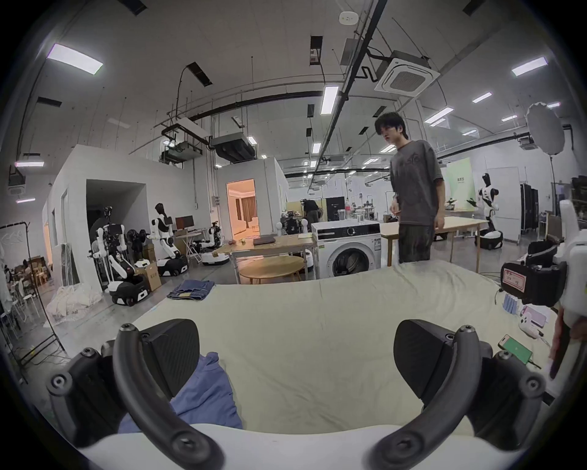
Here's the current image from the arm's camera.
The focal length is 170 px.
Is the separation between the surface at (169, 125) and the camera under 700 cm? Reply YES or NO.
YES
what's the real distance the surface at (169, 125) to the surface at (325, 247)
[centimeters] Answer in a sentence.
Taking depth into account, the surface at (169, 125) and the surface at (325, 247) are 560.2 cm apart.
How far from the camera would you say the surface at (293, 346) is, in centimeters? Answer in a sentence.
The surface at (293, 346) lies at roughly 51.8 cm from the camera.
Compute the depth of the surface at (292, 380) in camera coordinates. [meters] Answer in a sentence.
The surface at (292, 380) sits 0.374 m from the camera.
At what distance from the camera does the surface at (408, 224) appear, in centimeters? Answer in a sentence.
The estimated depth of the surface at (408, 224) from the camera is 114.2 cm.
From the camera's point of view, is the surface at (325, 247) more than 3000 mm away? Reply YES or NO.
NO
